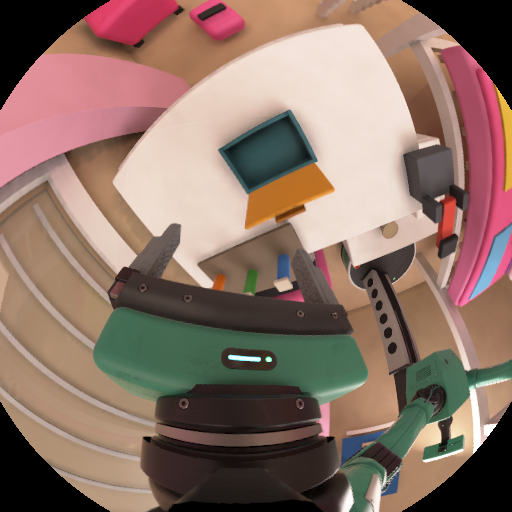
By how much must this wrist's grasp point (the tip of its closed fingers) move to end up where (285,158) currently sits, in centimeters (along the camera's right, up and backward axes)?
(6.9, 16.6, -12.0)

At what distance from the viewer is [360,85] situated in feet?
0.552

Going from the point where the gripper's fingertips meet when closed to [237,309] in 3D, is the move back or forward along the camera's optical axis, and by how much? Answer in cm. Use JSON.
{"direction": "back", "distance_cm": 9.3}

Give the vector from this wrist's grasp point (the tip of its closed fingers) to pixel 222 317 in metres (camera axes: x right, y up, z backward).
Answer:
(0.003, -0.034, 0.098)

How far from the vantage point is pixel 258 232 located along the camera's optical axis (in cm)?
39.9

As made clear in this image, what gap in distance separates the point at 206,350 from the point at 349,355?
0.192 ft

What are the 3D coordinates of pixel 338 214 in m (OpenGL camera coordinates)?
(0.176, 0.089, -0.344)

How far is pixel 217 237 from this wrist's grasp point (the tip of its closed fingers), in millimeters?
271

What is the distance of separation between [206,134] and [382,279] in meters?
1.243

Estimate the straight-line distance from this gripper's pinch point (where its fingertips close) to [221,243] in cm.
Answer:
27.7

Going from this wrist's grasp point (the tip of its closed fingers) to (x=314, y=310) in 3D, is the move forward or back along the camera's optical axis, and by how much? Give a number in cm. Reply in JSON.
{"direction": "back", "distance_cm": 8.2}

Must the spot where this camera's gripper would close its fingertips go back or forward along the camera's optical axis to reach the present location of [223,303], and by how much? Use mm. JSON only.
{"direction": "back", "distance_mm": 92}

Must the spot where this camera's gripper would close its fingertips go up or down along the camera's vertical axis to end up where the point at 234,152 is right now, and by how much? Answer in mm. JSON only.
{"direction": "up", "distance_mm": 180}

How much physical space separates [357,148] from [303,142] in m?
0.113

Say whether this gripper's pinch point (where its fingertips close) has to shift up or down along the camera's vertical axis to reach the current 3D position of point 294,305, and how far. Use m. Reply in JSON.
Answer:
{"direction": "down", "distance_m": 0.034}

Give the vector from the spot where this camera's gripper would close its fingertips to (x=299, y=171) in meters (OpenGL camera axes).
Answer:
(0.083, 0.120, -0.082)

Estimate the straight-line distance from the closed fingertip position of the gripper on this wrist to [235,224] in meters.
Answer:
0.239

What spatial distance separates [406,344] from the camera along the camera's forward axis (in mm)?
598

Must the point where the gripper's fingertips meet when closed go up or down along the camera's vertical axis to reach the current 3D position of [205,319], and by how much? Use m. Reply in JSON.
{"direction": "down", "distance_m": 0.034}

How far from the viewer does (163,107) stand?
397mm
